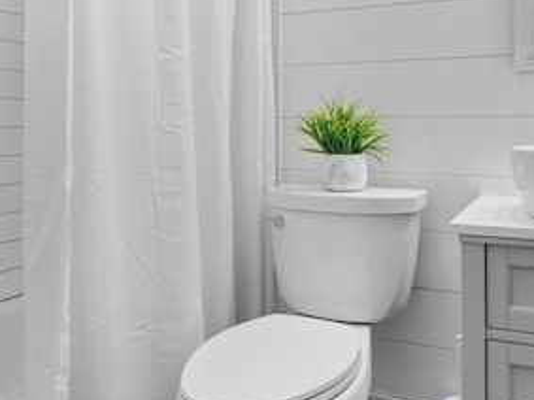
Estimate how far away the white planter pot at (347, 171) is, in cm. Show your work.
Endpoints: (322, 173), (368, 173)
True size ≈ 13.8 cm
Size in pixels = 368 - 322 = 46 px
Focal length ≈ 540 px
Distance = focal length * true size / size in pixels = 540 * 13.8 / 46 = 162.0 cm
